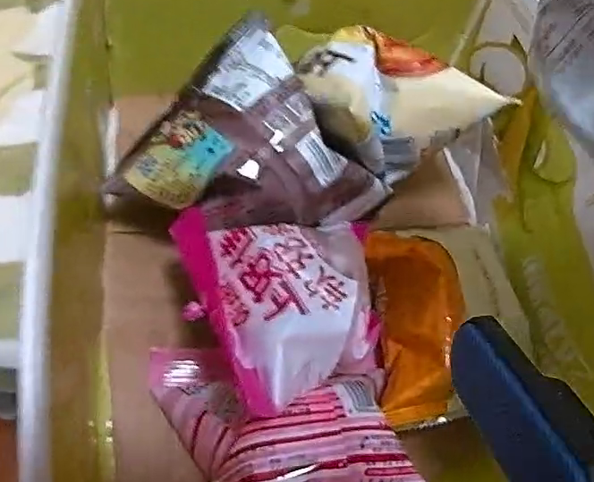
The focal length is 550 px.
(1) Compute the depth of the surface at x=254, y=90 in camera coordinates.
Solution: 25.8 centimeters.
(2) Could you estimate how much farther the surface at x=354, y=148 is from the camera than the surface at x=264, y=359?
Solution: 5.8 centimeters.
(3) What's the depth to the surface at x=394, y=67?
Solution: 29.2 centimeters.
